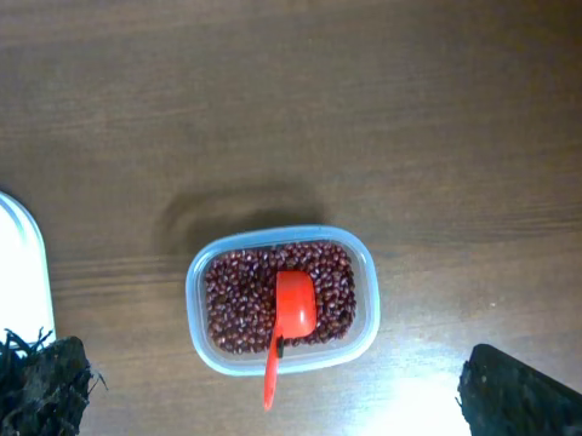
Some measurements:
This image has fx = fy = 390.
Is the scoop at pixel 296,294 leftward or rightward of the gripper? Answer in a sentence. The scoop at pixel 296,294 lies to the gripper's right.
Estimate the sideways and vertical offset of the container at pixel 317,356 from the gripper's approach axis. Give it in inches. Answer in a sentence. The sideways and vertical offset from the gripper's axis to the container at pixel 317,356 is 1.2 inches to the right and 6.8 inches down.
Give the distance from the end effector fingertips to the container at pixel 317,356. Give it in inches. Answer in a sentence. The container at pixel 317,356 is located 10.0 inches from the end effector's fingertips.
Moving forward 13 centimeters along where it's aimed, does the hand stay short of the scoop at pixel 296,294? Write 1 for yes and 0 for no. 1
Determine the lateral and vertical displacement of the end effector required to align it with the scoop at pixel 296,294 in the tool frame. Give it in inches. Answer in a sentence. The alignment correction needed for the scoop at pixel 296,294 in the end effector's frame is 0.5 inches to the right and 5.0 inches down.
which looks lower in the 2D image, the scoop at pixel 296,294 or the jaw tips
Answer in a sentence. The jaw tips are lower in the 2D image.
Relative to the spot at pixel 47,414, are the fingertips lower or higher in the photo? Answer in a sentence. The fingertips are higher in the photo.
